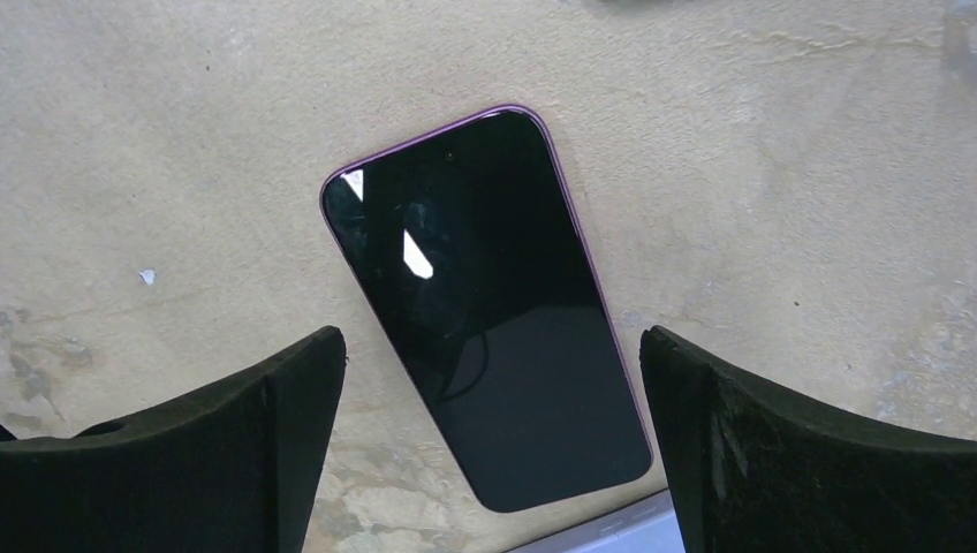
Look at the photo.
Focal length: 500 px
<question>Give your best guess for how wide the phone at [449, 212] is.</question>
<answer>around 2.7 inches</answer>
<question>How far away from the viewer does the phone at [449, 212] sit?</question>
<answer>around 6.0 inches</answer>
